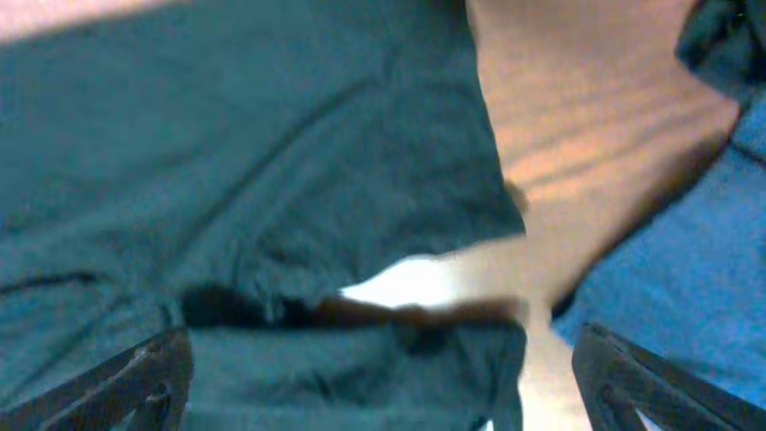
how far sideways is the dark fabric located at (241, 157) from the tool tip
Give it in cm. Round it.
Left 11 cm
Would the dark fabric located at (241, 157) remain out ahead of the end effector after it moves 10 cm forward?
Yes
